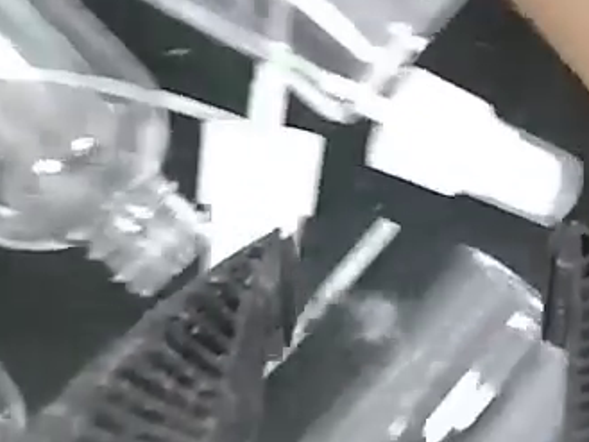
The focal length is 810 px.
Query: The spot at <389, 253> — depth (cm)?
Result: 17.8
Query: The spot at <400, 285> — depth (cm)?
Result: 17.9
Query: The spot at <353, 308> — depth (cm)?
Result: 17.8
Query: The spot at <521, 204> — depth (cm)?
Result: 17.6
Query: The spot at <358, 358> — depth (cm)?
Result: 17.9
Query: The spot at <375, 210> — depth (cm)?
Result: 17.7
